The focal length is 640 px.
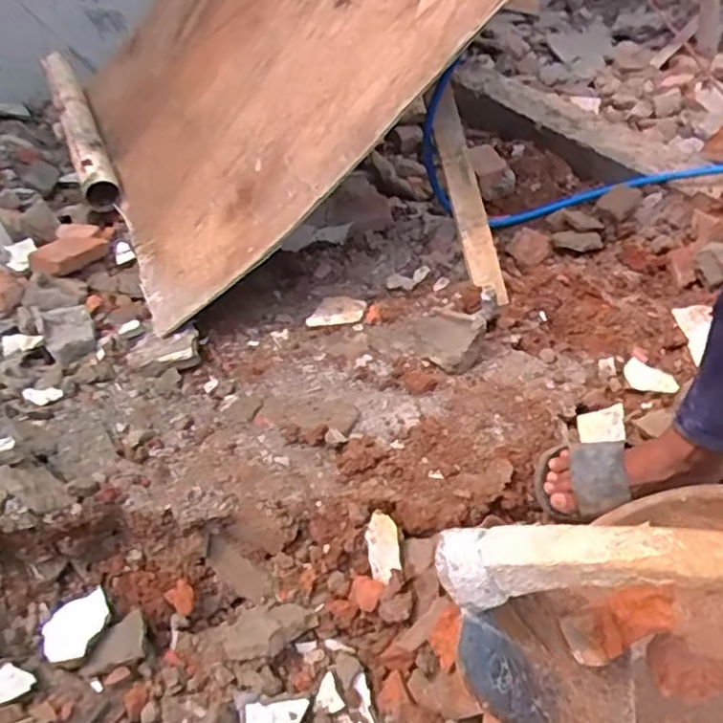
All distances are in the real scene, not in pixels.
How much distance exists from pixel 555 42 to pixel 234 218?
1625 millimetres

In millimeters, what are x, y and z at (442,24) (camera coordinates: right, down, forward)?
(134, -559, 1063)

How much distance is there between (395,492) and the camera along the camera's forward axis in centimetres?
86.6

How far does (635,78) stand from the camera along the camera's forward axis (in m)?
1.965

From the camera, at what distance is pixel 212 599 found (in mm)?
874

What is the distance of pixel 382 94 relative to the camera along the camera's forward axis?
1106 millimetres

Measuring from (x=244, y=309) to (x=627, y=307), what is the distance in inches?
29.95

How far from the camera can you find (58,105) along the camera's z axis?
166.3 cm

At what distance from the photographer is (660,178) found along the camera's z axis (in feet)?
4.724

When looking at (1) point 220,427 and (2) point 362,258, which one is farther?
(2) point 362,258

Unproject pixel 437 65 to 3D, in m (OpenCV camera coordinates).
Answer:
(0.126, -0.489, 1.057)

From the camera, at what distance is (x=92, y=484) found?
2.868ft

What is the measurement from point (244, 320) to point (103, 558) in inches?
21.48

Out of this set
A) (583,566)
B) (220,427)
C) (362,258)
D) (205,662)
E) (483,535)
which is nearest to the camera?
(583,566)

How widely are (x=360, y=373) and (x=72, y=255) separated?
28.21 inches

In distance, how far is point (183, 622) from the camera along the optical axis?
82.7 centimetres

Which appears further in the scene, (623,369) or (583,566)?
(623,369)

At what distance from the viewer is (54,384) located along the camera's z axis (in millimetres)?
1060

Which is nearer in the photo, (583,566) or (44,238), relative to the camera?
(583,566)

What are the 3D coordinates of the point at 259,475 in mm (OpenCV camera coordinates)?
(-141, 158, 884)

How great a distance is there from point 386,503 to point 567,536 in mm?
421

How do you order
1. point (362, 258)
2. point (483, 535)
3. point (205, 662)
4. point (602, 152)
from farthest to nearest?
1. point (602, 152)
2. point (362, 258)
3. point (205, 662)
4. point (483, 535)

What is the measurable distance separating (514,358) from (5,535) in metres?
0.792
